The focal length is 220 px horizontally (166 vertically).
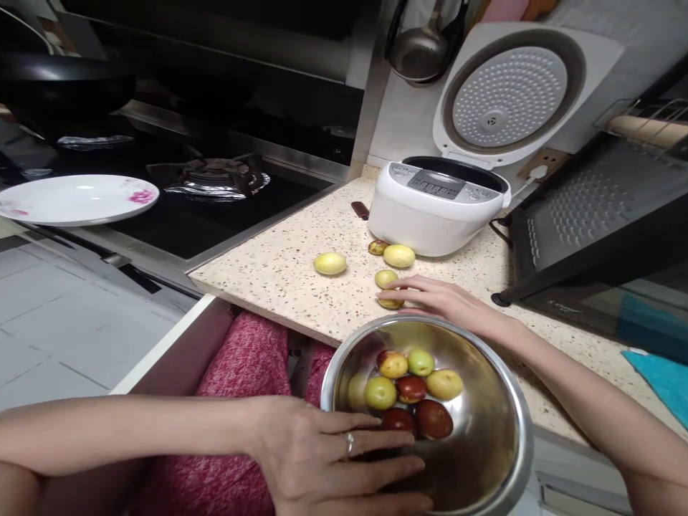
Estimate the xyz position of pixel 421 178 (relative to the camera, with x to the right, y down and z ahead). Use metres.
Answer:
(0.116, -0.157, 0.325)

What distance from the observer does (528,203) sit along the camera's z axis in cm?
51.8

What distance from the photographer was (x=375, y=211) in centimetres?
42.9

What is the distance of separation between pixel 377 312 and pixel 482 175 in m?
0.418

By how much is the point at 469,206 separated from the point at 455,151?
0.294 meters

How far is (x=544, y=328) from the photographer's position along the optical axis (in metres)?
0.347

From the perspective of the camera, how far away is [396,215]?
414 millimetres

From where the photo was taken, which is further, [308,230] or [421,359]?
[308,230]

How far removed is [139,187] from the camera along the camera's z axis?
18.77 inches

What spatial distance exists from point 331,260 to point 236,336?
0.279 meters

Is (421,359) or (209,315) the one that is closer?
(421,359)

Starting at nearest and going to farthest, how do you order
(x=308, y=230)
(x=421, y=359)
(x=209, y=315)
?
1. (x=421, y=359)
2. (x=209, y=315)
3. (x=308, y=230)

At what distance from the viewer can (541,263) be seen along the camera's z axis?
1.151 ft

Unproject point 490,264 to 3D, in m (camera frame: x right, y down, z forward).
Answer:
(0.315, 0.018, 0.454)

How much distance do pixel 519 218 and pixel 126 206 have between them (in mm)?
841

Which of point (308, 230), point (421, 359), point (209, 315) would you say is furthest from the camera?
point (308, 230)

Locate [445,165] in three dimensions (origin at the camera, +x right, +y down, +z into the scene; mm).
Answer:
(214, -259, 451)

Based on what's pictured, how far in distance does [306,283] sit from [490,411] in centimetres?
30.1

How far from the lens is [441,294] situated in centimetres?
26.8

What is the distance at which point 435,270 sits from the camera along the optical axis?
41.9 centimetres

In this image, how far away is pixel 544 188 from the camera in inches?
19.14

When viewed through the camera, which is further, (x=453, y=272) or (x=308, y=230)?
(x=308, y=230)

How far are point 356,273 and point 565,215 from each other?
15.51 inches
